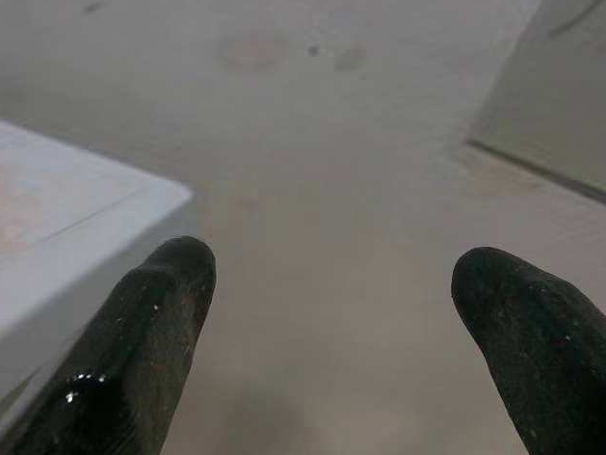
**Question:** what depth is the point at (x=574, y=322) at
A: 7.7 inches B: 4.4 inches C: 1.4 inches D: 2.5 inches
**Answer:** D

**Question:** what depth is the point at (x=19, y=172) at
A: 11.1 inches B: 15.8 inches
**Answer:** A

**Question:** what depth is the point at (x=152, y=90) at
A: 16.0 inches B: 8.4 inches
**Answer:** A

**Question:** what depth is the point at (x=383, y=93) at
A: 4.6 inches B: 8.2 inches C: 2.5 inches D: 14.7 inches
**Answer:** D

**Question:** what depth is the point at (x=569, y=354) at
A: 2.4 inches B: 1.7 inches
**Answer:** A

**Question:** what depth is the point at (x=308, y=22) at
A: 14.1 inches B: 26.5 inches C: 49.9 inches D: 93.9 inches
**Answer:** A

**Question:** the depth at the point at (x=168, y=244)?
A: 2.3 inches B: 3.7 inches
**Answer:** B

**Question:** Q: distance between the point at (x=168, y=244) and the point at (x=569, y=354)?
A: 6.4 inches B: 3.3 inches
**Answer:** B

